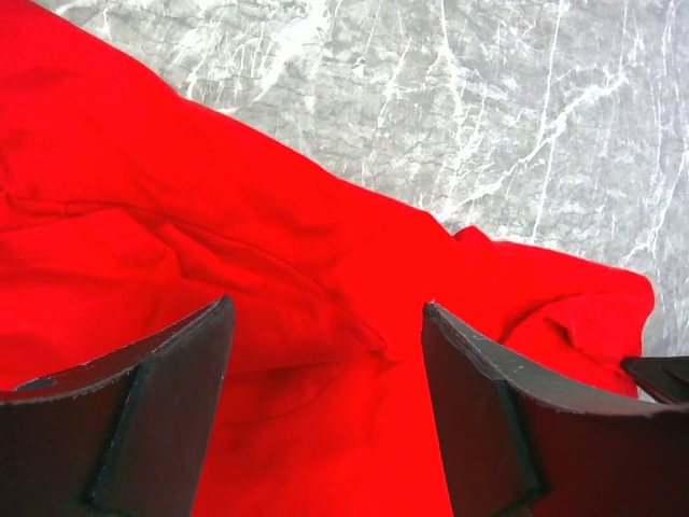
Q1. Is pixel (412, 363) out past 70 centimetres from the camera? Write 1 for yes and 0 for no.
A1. 0

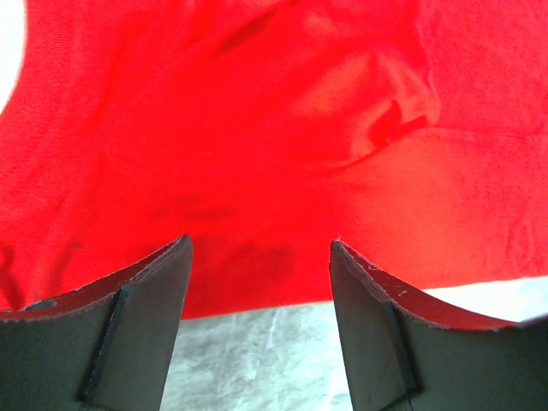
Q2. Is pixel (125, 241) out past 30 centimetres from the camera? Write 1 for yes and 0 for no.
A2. 0

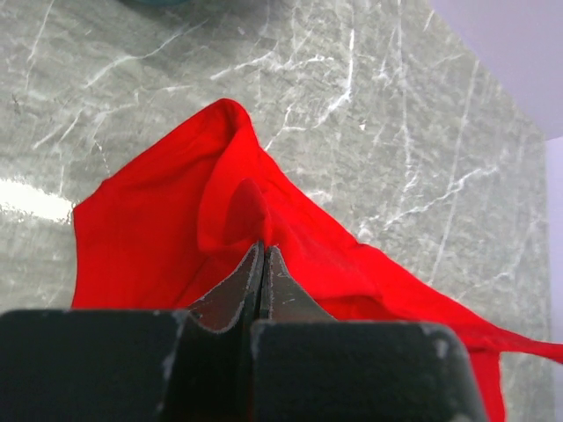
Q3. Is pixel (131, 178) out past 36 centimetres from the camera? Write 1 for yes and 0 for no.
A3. 0

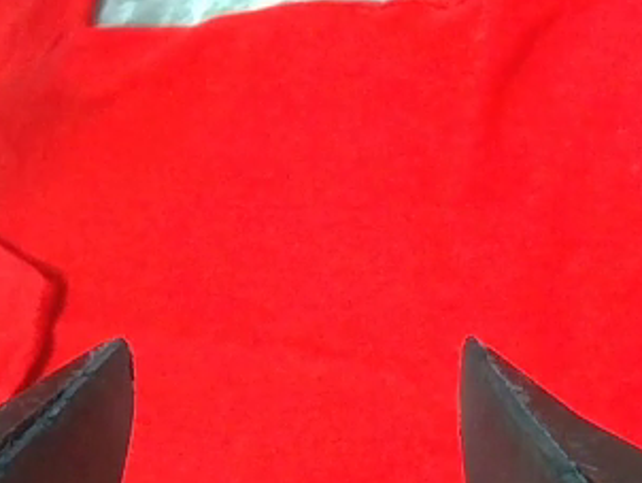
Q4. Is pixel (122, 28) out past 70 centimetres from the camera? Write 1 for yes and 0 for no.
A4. 0

